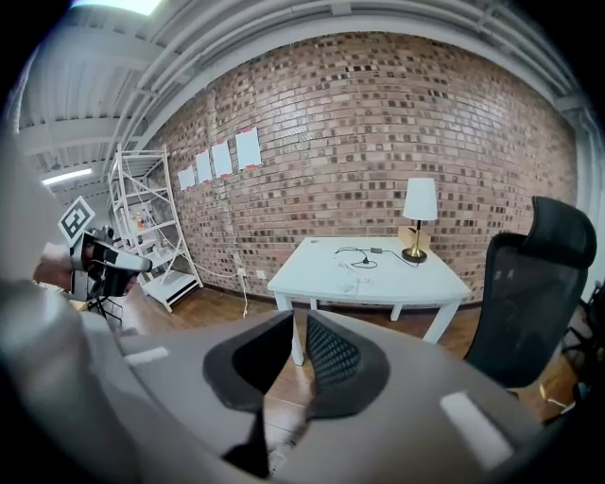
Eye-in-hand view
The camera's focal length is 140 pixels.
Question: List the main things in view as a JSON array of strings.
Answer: ["table", "lamp", "office chair", "shelving unit", "brick wall", "sheets of paper", "cable", "gripper"]

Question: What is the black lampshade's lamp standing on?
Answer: The lampshade is white; it's on a table.

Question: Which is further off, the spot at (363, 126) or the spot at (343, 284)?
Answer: spot at (363, 126)

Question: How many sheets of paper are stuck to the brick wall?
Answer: Four

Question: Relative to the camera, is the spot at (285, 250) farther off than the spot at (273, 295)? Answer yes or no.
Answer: No

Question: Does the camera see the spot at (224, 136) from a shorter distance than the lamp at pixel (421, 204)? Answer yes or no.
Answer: No

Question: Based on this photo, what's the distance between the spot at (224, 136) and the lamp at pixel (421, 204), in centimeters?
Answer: 145.9

